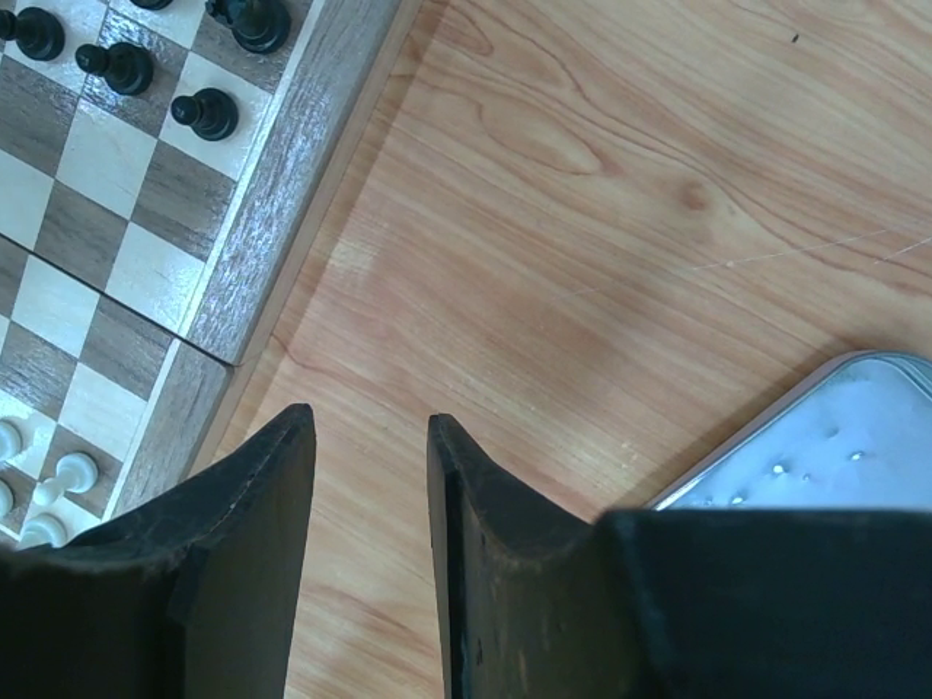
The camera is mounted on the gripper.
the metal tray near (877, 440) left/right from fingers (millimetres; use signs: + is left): -166
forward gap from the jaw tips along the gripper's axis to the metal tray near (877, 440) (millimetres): 26
